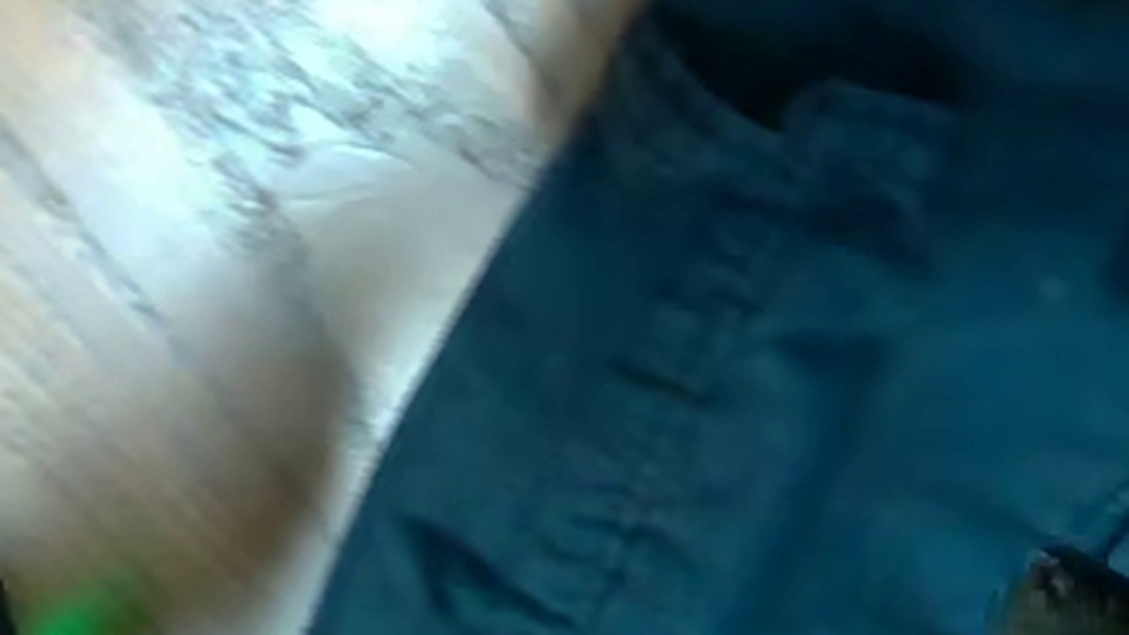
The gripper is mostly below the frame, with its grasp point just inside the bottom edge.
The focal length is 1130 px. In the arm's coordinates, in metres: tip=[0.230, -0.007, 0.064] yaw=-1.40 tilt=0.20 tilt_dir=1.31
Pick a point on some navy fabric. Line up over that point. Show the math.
Navy fabric: pixel (1058, 232)
Going straight down, the gripper lands at: (599, 260)
Gap right in the picture ≈ 0.063 m
Gap up in the picture ≈ 0.010 m
Picture right, in the arm's axes = (cos(yaw), sin(yaw)) = (cos(-1.40), sin(-1.40)) = (0.170, -0.985)
Picture up, in the arm's axes = (-sin(yaw), cos(yaw)) = (0.985, 0.170)
Move = gap right * picture right + gap up * picture up = 0.063 * (0.170, -0.985) + 0.010 * (0.985, 0.170) = (0.021, -0.060) m
Goal = tip + move = (0.230, -0.007) + (0.021, -0.060) = (0.251, -0.067) m
Distance to move = sqrt(0.021^2 + (-0.060)^2) = 0.064 m
Lined up before the move (within 0.02 m)? 0.064 >= 0.02, so no
